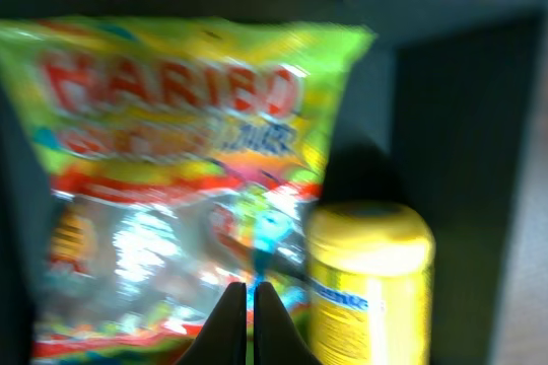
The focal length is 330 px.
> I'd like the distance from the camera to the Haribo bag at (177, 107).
0.156 metres.
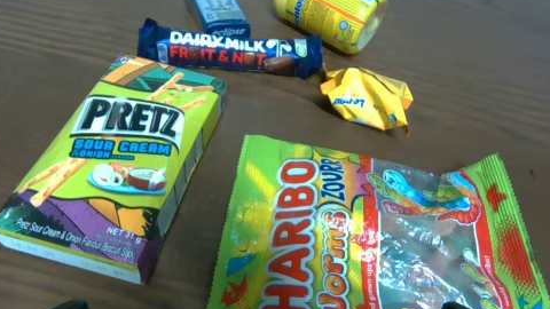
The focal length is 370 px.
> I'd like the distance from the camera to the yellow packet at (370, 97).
0.276 metres.
